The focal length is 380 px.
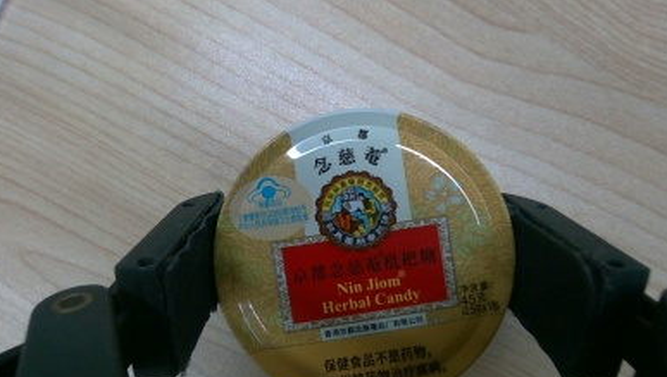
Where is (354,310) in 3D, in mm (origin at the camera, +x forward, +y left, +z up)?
(75, -4, -25)

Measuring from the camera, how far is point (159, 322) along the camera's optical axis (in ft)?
0.21

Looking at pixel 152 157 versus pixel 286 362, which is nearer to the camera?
pixel 286 362

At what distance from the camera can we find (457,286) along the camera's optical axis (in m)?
0.08

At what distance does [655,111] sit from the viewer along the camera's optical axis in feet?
0.37

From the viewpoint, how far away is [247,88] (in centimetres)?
11.1

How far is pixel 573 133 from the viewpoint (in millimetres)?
112

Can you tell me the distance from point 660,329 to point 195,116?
0.11 m

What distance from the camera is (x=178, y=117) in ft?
0.36

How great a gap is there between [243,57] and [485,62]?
0.235 ft

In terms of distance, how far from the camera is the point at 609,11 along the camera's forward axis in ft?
0.37

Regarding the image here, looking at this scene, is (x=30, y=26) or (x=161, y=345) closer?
(x=161, y=345)

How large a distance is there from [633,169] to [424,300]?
0.08 meters

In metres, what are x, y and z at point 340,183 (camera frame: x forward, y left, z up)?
(0.075, -0.001, 0.001)

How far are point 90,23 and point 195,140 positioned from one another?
1.88 inches

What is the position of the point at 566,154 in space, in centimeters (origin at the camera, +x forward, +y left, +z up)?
(11.2, -6.9, 1.0)

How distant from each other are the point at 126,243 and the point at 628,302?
0.397ft

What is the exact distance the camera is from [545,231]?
0.07 m

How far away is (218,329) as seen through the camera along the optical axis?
0.11 metres
